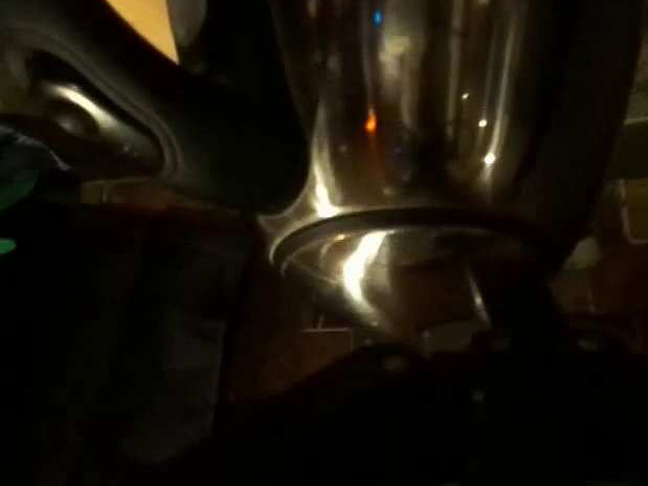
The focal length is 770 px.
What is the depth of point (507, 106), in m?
0.205
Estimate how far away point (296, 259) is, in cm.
21.4
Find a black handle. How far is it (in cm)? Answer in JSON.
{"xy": [223, 130], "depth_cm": 17.9}
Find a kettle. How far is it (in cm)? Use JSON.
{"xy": [386, 106], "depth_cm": 20.1}
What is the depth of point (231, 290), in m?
0.597
